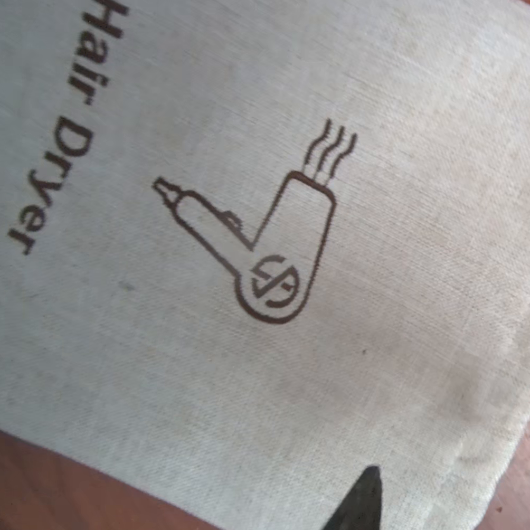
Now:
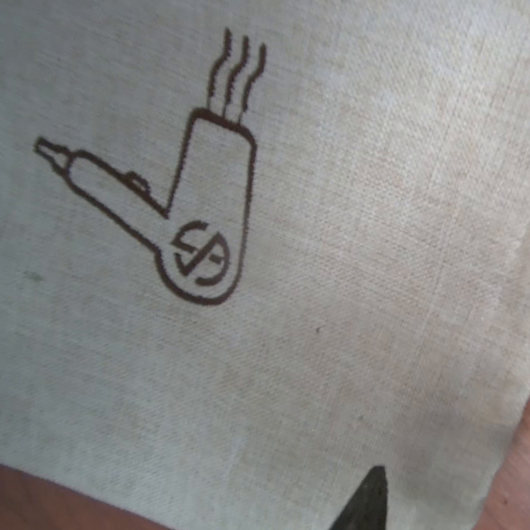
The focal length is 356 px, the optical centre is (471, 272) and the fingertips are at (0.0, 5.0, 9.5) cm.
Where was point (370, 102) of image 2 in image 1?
[430, 183]
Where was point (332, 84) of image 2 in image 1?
[402, 167]
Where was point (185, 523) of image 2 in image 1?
[218, 515]
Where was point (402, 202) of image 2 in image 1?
[444, 259]
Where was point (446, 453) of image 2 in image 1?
[461, 460]
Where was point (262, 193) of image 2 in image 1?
[334, 240]
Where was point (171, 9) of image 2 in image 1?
[287, 99]
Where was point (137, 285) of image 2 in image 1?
[215, 302]
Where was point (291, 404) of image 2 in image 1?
[334, 412]
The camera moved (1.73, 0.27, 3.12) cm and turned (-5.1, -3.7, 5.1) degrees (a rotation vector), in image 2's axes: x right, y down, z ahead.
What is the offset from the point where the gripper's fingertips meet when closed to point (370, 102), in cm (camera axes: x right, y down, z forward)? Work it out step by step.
In image 1: (430, 183)
Lens distortion: small
Without the rotation = (430, 183) rotated by (5.1, 3.7, -5.1) degrees = (443, 152)
Disparity in x = 443 - 370 = 73 px
Pixels from centre = 443 - 471 = -28 px
Depth = (focal length · move right - pixels from centre · move ahead) / disparity = (356 · 1.73 - (-28) · 3.12) / 73 = (615.88 - (-87.36)) / 73 = 703.24 / 73 = 9.6 cm
Right of the camera ≈ -2.7 cm
Down from the camera ≈ -4.3 cm
From the fingertips = (right, down, depth) - fingertips = (-2.7, -4.3, 9.6) - (0.0, 5.0, 9.5) = (-2.7, -9.3, 0.1) cm
Would closing now pinch that exact spot? no
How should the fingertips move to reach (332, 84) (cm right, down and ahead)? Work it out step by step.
In image 1: (402, 167)
Lens distortion: small
Without the rotation = (402, 167) rotated by (5.1, 3.7, -5.1) degrees = (413, 139)
Disparity in x = 413 - 332 = 81 px
Pixels from centre = 413 - 471 = -58 px
Depth = (focal length · move right - pixels from centre · move ahead) / disparity = (356 · 1.73 - (-58) · 3.12) / 81 = (615.88 - (-180.96)) / 81 = 796.84 / 81 = 9.8 cm
Right of the camera ≈ -3.8 cm
Down from the camera ≈ -4.9 cm
From the fingertips = (right, down, depth) - fingertips = (-3.8, -4.9, 9.8) - (0.0, 5.0, 9.5) = (-3.8, -9.9, 0.3) cm
Would closing now pinch that exact spot? no
